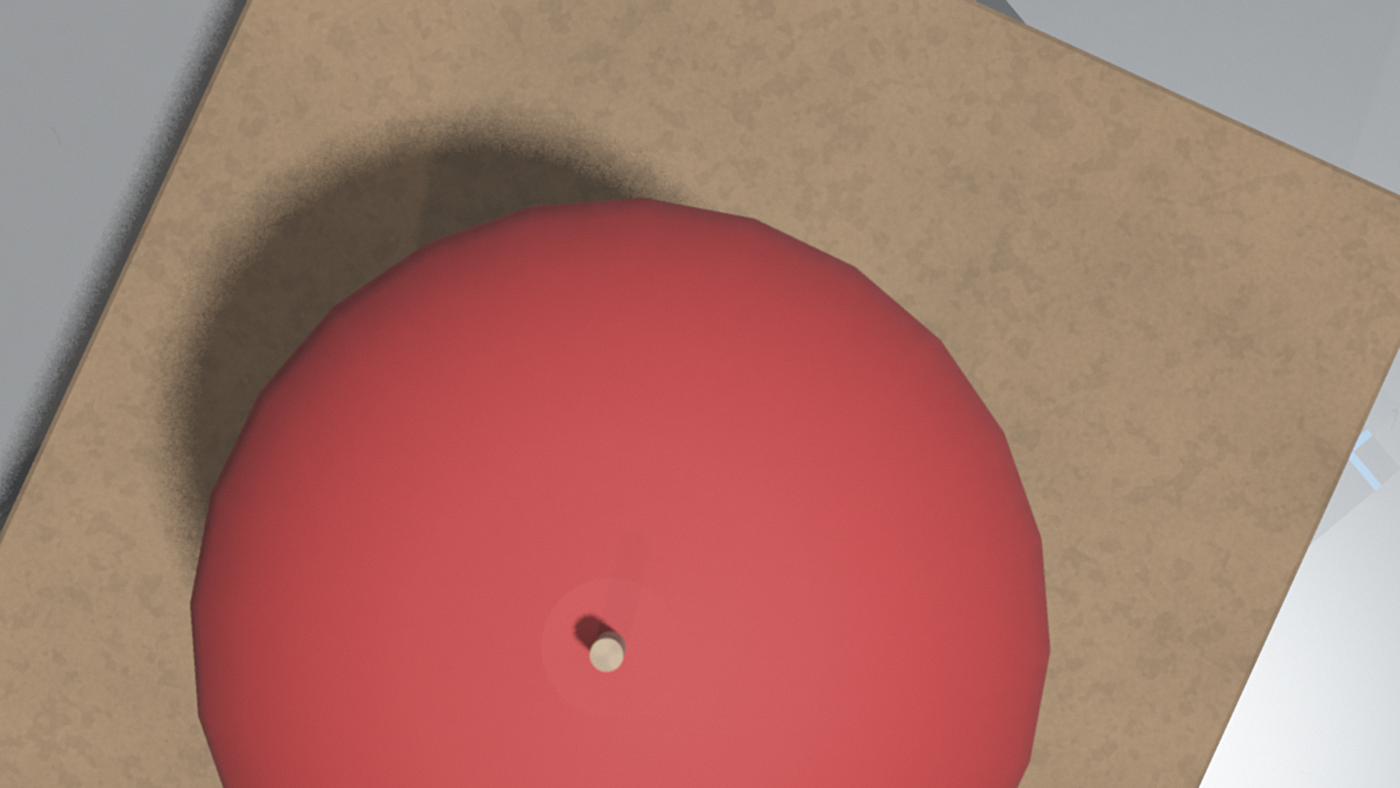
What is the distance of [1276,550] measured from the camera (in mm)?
433

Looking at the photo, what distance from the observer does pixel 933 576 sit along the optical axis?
26.1 cm

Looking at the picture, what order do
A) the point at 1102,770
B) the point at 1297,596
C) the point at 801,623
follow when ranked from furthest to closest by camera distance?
the point at 1297,596
the point at 1102,770
the point at 801,623

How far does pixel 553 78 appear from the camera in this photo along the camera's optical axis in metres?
0.43

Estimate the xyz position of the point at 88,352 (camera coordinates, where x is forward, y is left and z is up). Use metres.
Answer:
(0.433, 0.082, 0.006)

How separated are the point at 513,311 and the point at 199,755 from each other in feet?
0.61

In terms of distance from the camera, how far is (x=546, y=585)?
0.830 feet

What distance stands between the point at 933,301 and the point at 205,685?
0.589 feet

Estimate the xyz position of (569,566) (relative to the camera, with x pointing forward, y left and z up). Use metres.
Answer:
(0.253, 0.010, -0.014)

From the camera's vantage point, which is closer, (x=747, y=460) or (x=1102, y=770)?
(x=747, y=460)

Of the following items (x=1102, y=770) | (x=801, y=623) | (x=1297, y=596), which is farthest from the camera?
(x=1297, y=596)

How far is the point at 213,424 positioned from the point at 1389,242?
0.525 feet

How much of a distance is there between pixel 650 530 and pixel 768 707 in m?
0.02

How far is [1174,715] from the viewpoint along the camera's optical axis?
1.418 feet

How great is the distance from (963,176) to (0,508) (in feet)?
0.62

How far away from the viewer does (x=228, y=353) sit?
0.43 meters

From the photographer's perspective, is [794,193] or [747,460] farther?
[794,193]

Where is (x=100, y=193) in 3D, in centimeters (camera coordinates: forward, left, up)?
(53.5, 10.0, 3.3)

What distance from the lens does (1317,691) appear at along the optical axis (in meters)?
0.53

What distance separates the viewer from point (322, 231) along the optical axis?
1.422ft

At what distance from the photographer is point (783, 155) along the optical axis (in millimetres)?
434
